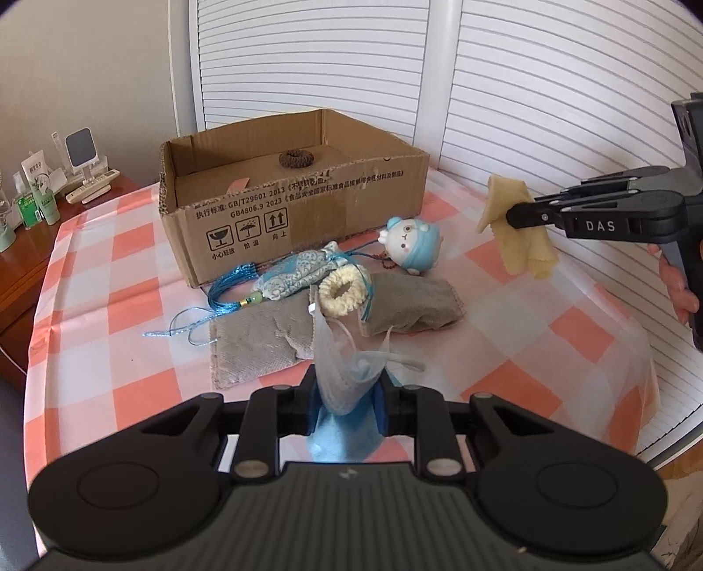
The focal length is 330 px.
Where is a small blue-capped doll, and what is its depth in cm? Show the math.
Pixel: (411, 240)
Endpoints: (387, 223), (436, 259)
Size in the image = sqrt((436 - 387)**2 + (259 - 223)**2) = 61 px
Actual size ~ 5.3 cm
Distance = focal length * actual size / size in the image = 330 * 5.3 / 61 = 28.7 cm
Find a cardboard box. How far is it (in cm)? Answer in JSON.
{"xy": [364, 177], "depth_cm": 27.7}
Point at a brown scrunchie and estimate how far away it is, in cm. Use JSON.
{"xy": [296, 157], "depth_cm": 42.3}
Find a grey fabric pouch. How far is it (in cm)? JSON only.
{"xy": [264, 337], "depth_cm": 21.0}
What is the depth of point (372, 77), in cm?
50.4
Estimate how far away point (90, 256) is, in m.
0.291
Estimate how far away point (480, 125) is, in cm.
41.9
